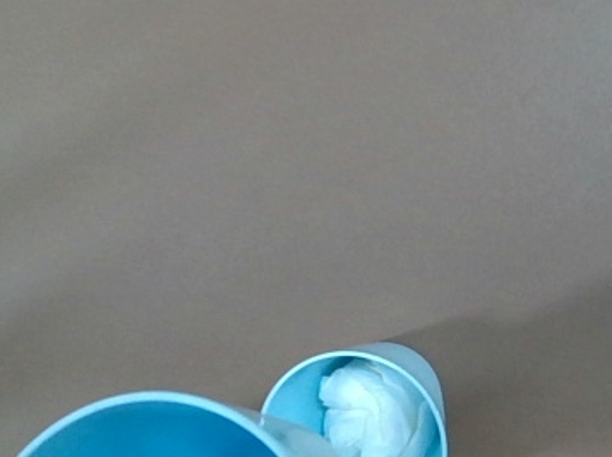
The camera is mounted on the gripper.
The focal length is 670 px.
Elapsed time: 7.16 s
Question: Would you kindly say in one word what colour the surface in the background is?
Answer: Brown

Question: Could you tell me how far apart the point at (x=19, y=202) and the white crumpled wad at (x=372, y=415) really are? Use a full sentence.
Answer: The white crumpled wad at (x=372, y=415) lies at a distance from the point at (x=19, y=202) of about 0.245 m.

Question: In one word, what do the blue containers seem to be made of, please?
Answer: Plastic

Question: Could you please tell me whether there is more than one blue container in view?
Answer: Yes, two blue containers are in view.

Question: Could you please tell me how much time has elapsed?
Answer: The elapsed time is 7.16 seconds.

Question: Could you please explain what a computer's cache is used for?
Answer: A cache keeps frequently used data close at hand so that it can be accessed more quickly.

